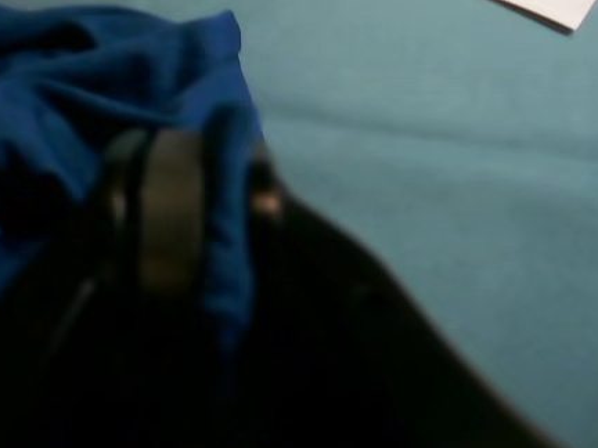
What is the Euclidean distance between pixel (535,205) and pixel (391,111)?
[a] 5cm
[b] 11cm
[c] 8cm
[c]
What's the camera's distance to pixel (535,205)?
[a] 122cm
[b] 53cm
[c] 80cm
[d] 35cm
[d]
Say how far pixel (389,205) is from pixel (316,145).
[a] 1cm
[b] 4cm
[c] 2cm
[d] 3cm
[b]
